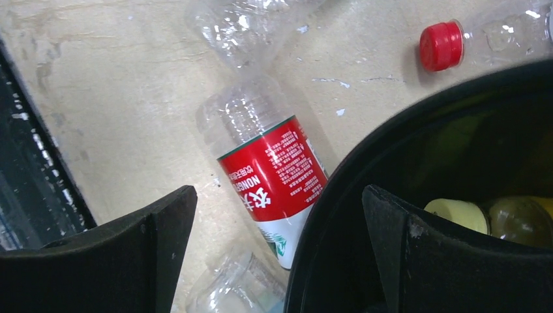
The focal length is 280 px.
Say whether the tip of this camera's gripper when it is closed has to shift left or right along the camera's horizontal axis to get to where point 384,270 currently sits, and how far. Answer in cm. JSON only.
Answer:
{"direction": "right", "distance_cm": 4.5}

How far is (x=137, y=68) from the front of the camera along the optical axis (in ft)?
0.74

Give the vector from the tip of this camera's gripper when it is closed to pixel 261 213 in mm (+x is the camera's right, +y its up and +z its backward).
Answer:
(-11, -18, -31)

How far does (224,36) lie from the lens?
0.721ft

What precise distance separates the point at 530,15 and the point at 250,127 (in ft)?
0.77

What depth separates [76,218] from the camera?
0.793 feet

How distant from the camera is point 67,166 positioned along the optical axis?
9.32 inches

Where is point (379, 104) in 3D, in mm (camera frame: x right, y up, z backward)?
(78, 45, -226)

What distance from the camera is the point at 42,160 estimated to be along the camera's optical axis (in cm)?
23.4

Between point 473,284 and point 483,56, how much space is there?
0.22 meters

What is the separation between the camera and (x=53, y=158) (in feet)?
0.77

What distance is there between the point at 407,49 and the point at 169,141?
20.5 centimetres

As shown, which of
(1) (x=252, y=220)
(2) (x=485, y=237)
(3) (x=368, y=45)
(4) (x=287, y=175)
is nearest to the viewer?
(2) (x=485, y=237)

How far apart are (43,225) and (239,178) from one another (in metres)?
0.20

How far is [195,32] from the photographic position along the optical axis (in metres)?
0.22

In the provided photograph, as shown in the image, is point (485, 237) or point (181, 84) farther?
point (181, 84)

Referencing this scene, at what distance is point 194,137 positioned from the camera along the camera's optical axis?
0.762ft

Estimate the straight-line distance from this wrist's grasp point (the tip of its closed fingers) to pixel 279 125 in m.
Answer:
0.04

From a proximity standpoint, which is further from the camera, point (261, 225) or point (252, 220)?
point (252, 220)

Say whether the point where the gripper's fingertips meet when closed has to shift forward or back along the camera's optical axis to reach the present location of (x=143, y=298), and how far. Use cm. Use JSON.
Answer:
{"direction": "back", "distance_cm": 5.7}

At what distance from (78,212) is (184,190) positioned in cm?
16.9

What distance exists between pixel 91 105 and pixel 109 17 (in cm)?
7.1

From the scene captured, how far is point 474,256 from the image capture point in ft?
0.21

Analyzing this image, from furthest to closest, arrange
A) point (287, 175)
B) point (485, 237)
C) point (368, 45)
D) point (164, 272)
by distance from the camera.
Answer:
point (368, 45) → point (287, 175) → point (164, 272) → point (485, 237)

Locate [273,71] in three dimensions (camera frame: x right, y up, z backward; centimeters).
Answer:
(-0.6, 7.1, -22.4)

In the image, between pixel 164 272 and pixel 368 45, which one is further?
pixel 368 45

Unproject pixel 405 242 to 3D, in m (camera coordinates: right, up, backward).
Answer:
(0.044, -0.029, -0.099)
